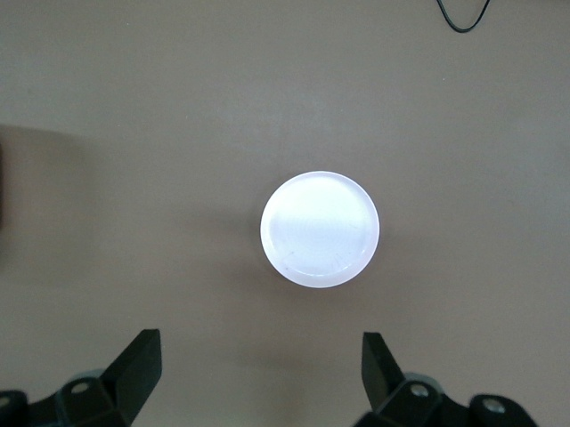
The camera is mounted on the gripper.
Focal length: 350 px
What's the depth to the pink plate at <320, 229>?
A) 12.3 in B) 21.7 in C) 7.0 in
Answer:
B
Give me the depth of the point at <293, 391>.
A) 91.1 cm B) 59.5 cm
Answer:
B
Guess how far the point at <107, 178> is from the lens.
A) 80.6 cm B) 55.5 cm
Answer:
B
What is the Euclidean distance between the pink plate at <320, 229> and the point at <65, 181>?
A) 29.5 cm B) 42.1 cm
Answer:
B
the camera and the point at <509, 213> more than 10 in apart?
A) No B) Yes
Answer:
B
